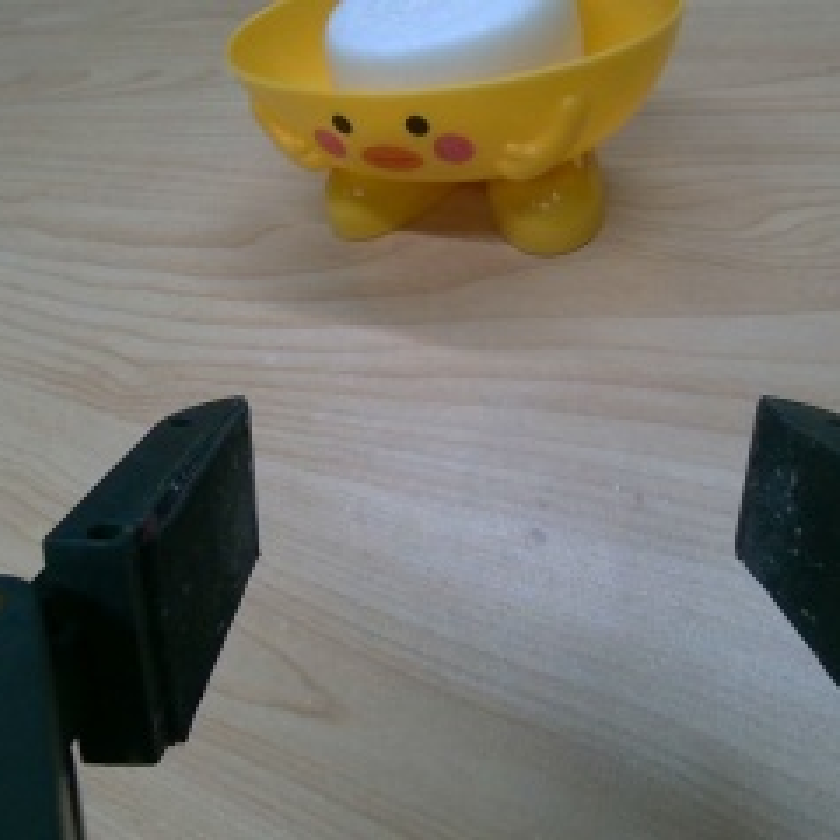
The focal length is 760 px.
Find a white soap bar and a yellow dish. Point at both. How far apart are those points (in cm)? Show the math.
White soap bar: at (397, 43), depth ~ 17.7 cm
Yellow dish: at (512, 131), depth ~ 17.7 cm
Difference in the image plane ~ 3.4 cm
Depth difference = 17.7 - 17.7 = 0.0 cm
Distance = sqrt(difference in the image plane**2 + depth difference**2) = sqrt(3.4**2 + 0.0**2) = 3.4 cm
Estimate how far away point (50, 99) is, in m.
0.370
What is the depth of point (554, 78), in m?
0.166
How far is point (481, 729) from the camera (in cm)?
13.9
